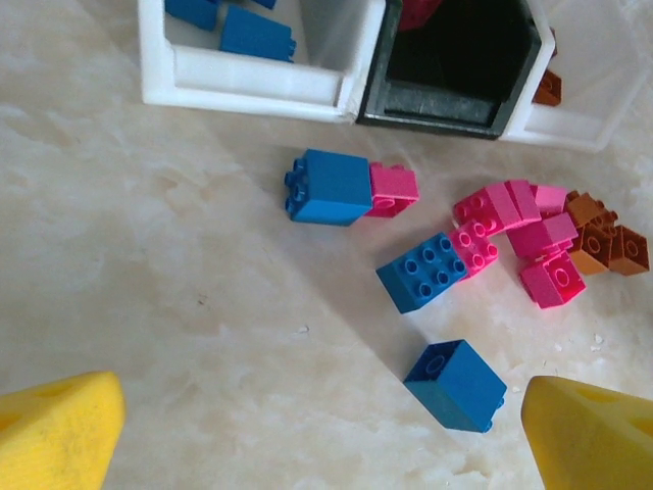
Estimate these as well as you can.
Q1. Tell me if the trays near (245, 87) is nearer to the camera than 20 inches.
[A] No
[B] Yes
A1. [B] Yes

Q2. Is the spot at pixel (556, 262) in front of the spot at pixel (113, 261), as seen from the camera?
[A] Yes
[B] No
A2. [B] No

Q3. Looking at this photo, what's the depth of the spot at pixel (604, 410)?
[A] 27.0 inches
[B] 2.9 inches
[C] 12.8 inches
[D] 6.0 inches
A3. [B] 2.9 inches

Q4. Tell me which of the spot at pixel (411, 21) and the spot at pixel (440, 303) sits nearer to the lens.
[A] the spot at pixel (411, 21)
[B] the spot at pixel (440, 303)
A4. [B] the spot at pixel (440, 303)

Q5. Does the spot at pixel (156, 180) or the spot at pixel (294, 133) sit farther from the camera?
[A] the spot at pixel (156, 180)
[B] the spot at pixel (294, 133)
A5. [B] the spot at pixel (294, 133)

